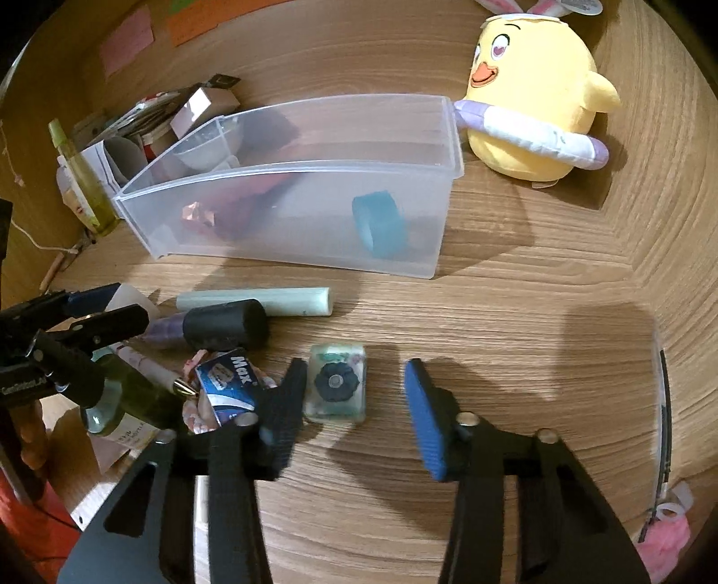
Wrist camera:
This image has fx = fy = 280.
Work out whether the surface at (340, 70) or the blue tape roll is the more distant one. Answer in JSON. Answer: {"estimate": "surface at (340, 70)"}
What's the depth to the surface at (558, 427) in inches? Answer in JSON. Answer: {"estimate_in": 3.8}
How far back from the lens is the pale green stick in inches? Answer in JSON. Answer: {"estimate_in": 5.8}
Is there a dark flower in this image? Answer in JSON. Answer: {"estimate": true}
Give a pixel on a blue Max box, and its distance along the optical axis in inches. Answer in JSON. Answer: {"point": [229, 387], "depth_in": 4.5}
